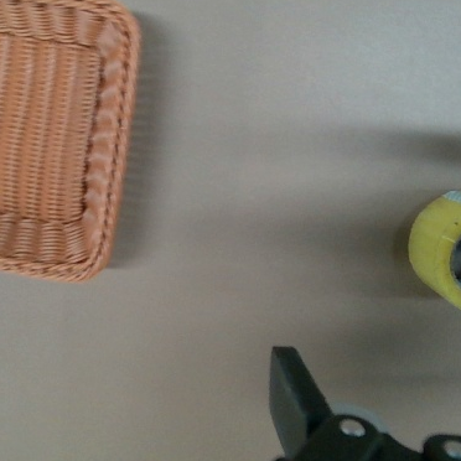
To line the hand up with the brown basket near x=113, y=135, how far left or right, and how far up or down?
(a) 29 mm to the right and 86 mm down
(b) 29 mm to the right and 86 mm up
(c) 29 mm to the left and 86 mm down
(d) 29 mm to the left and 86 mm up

d

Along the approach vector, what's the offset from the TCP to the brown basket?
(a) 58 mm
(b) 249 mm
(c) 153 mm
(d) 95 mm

b

